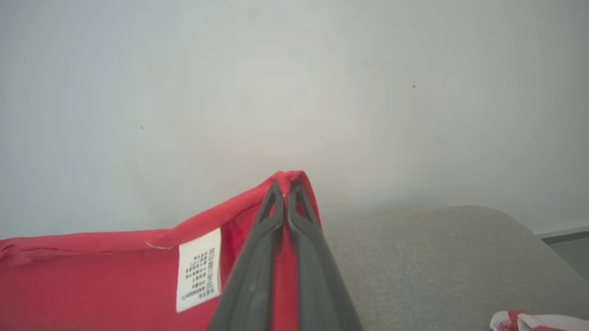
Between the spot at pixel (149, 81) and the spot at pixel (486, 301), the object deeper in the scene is the spot at pixel (149, 81).
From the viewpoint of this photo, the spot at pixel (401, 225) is 427 millimeters away.
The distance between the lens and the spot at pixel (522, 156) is 461 millimeters.
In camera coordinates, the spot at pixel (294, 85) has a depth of 437 millimeters.
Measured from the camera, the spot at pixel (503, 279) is 295 millimeters away.
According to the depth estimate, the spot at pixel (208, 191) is 589 millimeters from the camera.
